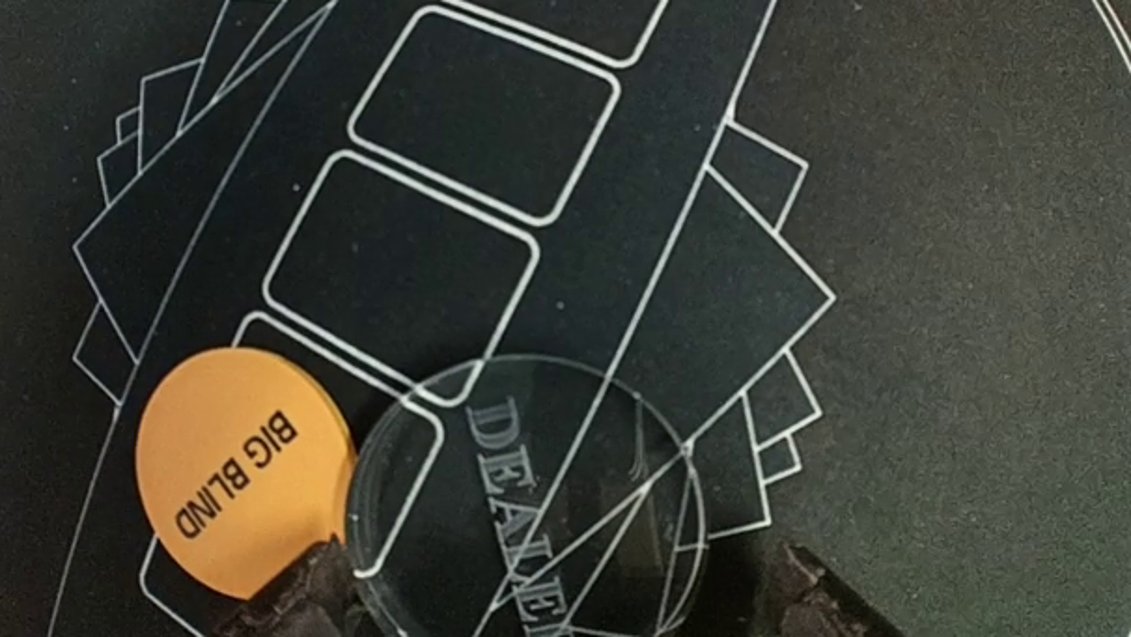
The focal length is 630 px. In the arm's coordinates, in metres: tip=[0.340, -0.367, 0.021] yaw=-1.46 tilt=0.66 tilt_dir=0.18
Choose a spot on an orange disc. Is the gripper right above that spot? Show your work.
Orange disc: pixel (245, 499)
Where the gripper would land: (559, 570)
Error right in the picture ~ -0.058 m
Error up in the picture ~ 0.010 m
Picture right, in the arm's axes = (cos(yaw), sin(yaw)) = (cos(-1.46), sin(-1.46)) = (0.111, -0.994)
Picture up, in the arm's axes = (-sin(yaw), cos(yaw)) = (0.994, 0.111)
Move = error right * picture right + error up * picture up = -0.058 * (0.111, -0.994) + 0.010 * (0.994, 0.111) = (0.004, 0.059) m
Goal = tip + move = (0.340, -0.367) + (0.004, 0.059) = (0.344, -0.308) m
Length of the move = sqrt(0.004**2 + 0.059**2) = 0.059 m
Lined up (within 0.02 m)? 0.059 >= 0.02, so no
